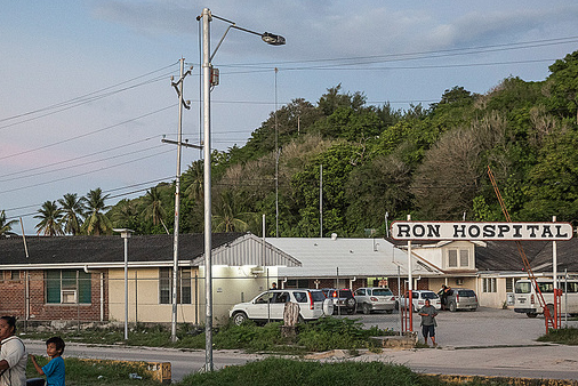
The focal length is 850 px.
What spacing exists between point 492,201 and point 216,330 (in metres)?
48.2

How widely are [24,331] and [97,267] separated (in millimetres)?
4169

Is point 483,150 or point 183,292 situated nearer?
point 183,292

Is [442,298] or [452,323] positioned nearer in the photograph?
[452,323]

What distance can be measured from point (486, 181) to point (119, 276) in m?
46.8

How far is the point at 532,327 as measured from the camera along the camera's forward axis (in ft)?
119

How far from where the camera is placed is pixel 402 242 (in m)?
61.6

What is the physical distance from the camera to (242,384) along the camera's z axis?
15.5m

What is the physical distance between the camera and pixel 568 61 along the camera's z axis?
77.8 metres

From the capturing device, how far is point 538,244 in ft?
209

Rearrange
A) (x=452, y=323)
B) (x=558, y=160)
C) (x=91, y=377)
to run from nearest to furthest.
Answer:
(x=91, y=377) < (x=452, y=323) < (x=558, y=160)

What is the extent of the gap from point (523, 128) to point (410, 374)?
6652 centimetres

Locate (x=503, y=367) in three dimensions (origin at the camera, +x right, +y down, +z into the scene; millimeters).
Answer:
(5155, 4208, 20740)

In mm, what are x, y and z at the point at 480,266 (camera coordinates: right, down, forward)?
(12760, 4947, 57637)

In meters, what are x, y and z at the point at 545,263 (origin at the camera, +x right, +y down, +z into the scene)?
(16.39, 4.53, 55.50)

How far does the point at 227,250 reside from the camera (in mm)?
35565

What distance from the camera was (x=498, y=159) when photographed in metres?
73.9

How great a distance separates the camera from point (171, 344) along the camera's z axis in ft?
92.2

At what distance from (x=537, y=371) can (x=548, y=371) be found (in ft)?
0.93

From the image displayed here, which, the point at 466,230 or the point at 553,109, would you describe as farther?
the point at 553,109

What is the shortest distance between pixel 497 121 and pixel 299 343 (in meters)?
54.7

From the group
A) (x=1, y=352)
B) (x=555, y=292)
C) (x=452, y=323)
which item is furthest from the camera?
(x=452, y=323)

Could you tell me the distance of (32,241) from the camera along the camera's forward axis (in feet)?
143
